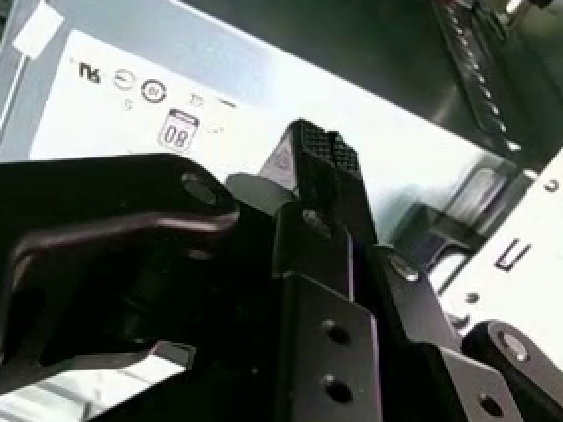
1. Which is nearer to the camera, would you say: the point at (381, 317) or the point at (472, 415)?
the point at (472, 415)
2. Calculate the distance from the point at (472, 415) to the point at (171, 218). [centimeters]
4.6 cm
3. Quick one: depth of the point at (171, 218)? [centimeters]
10.6 cm
